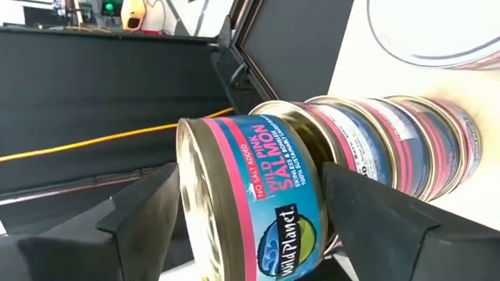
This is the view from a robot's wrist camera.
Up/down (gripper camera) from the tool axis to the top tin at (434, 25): Up.
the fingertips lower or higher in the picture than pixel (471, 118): Lower.
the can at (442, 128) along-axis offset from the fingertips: 67 mm.
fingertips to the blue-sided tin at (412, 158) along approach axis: 34 mm.
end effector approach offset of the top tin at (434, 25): 61 mm.
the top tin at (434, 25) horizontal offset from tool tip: 100 mm to the right.
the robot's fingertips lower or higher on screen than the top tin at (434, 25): Lower.
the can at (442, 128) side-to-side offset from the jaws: 125 mm to the right.
